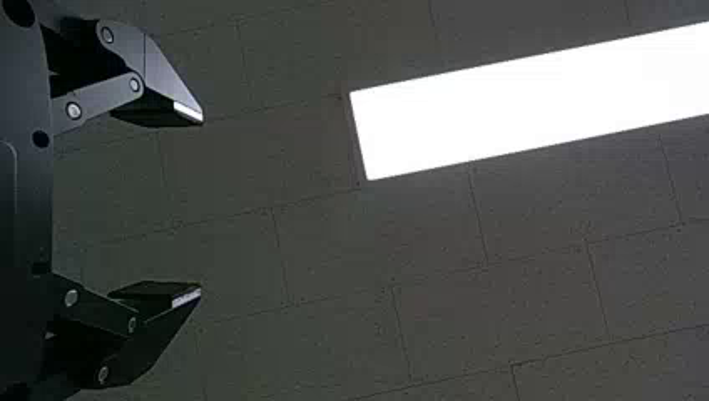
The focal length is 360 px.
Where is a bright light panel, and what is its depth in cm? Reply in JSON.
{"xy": [542, 101], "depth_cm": 109.2}
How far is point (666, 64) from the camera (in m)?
1.11
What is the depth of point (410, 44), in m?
1.10
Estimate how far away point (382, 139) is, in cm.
108.3
